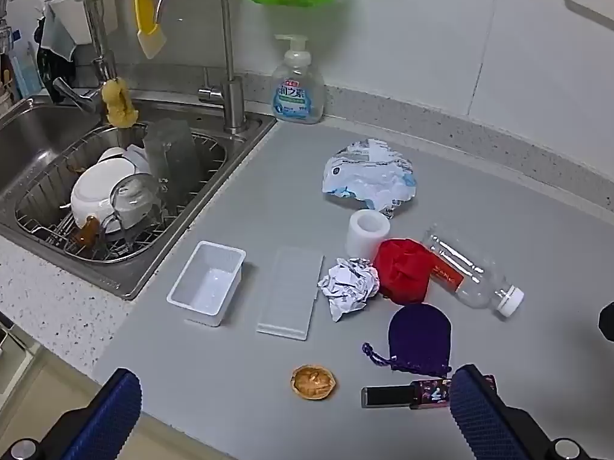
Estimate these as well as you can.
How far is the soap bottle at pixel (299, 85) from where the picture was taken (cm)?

Somewhere near 53.5 centimeters.

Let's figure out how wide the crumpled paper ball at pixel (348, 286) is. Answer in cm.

Close to 5.5 centimeters.

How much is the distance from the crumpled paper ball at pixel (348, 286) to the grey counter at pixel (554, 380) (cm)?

Straight line: 25.1 centimeters.

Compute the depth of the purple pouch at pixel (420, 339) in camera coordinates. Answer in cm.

That's 34.1 centimeters.

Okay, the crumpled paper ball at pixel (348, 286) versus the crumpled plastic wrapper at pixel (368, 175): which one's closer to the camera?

I'd say the crumpled paper ball.

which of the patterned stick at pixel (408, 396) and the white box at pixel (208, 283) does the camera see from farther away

My answer is the white box.

